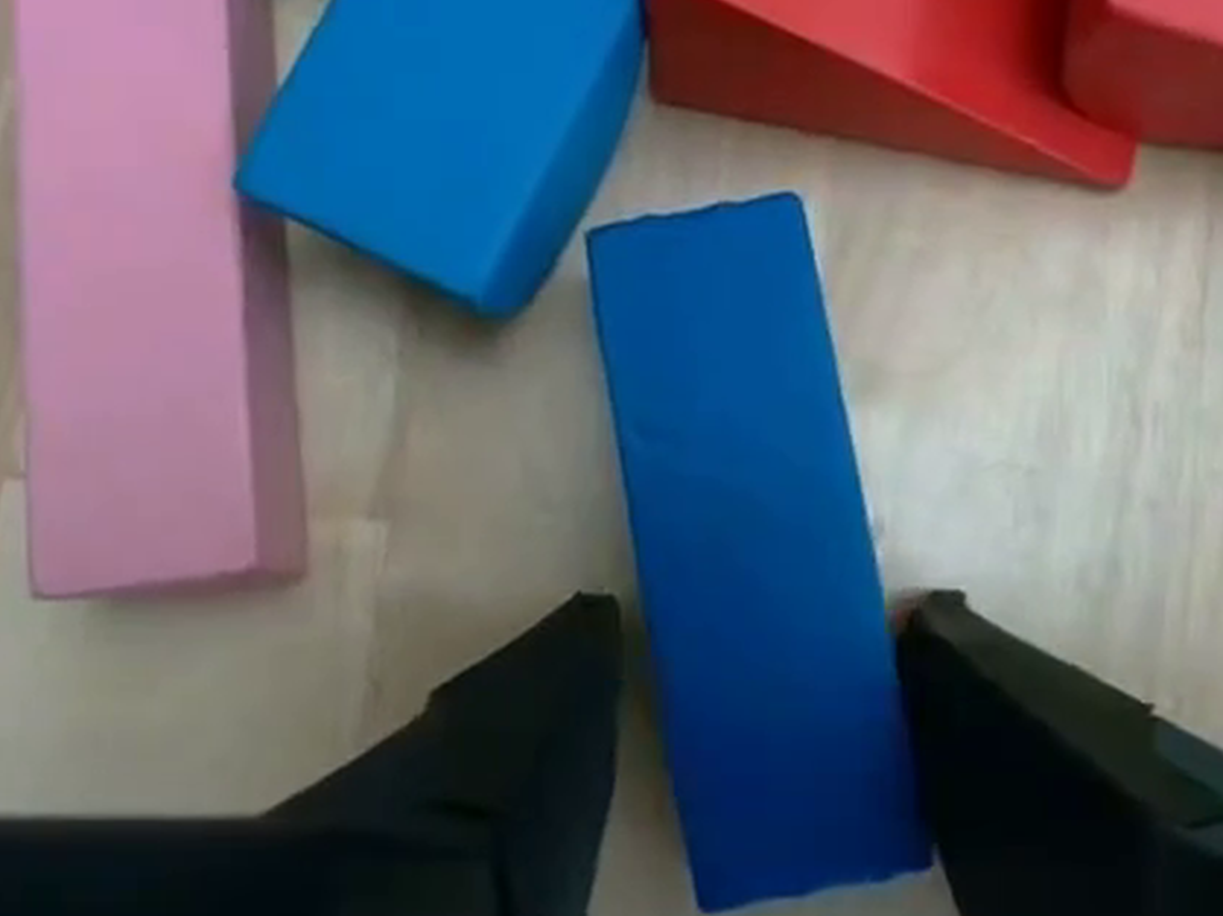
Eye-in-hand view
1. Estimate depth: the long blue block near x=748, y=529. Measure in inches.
3.8 inches
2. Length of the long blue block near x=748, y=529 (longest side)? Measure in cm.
7.0 centimeters
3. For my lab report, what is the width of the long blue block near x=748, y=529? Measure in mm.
24 millimeters
